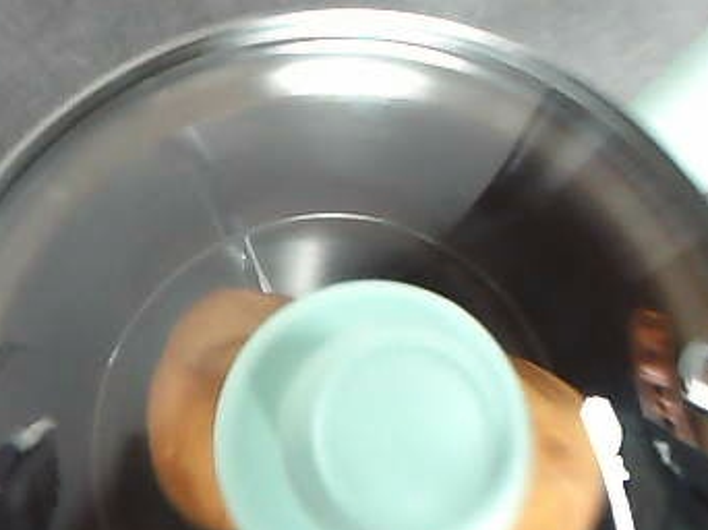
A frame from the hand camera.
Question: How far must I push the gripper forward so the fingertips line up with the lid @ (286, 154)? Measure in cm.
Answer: 8.9 cm

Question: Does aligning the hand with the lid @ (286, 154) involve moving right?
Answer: no

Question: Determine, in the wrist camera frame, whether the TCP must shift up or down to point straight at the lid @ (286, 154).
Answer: up

